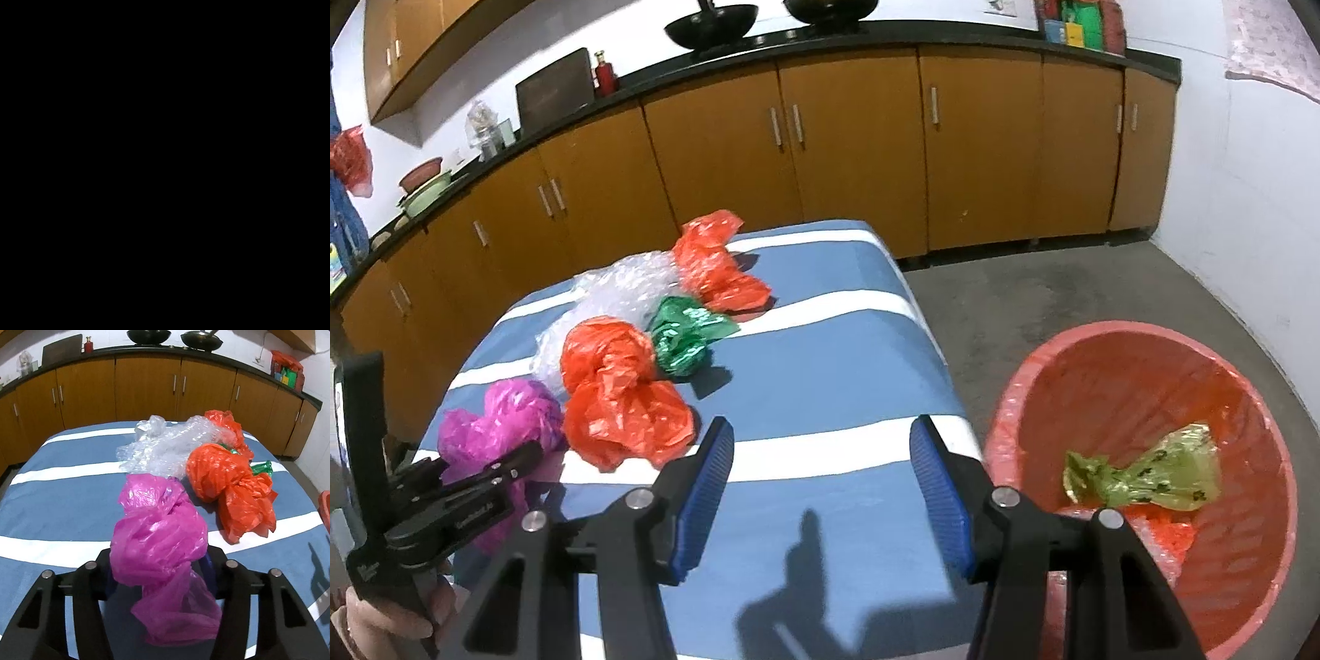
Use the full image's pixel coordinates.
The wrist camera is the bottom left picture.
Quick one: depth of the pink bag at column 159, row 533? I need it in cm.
Approximately 8.4 centimetres.
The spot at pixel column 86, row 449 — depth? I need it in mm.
Approximately 249 millimetres.
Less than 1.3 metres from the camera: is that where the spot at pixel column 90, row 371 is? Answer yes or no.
Yes.
